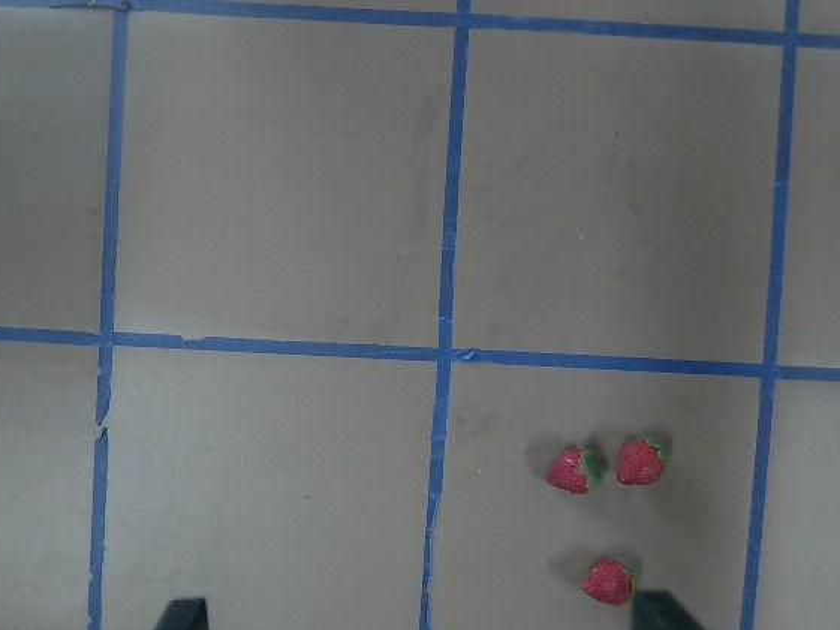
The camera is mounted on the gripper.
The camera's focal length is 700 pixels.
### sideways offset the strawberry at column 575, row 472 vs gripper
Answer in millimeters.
129 right

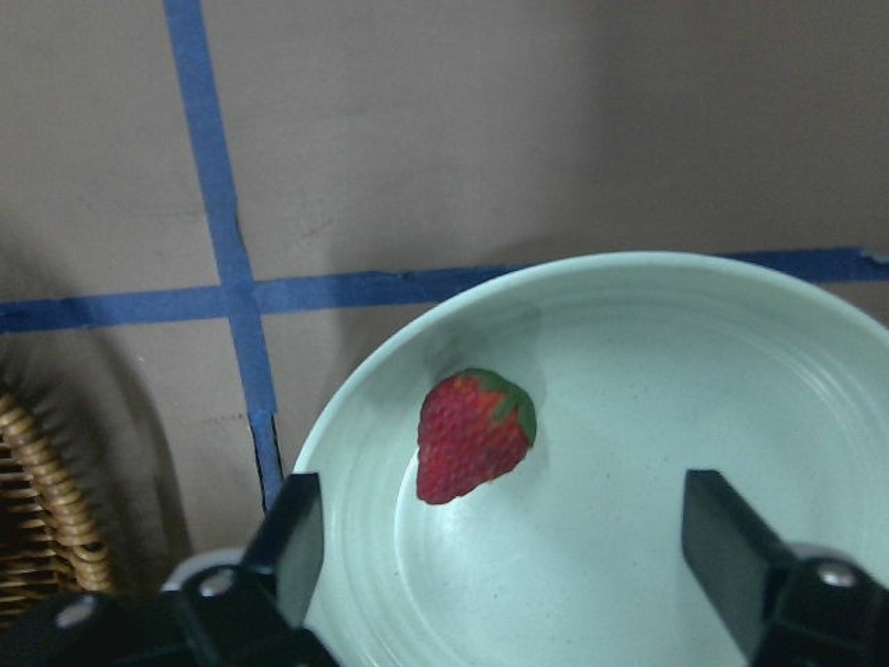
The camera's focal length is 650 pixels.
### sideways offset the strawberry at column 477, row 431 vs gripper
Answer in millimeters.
6 left

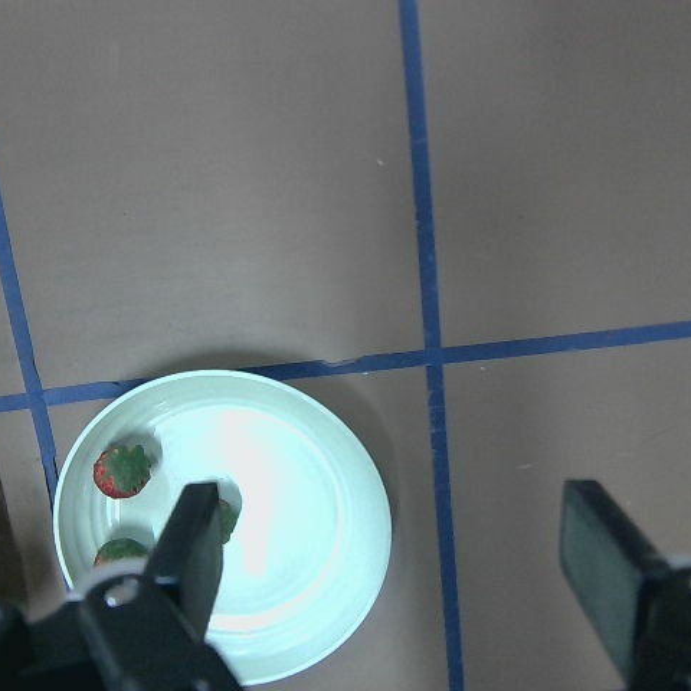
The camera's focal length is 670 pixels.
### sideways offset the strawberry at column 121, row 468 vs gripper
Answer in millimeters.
139 left

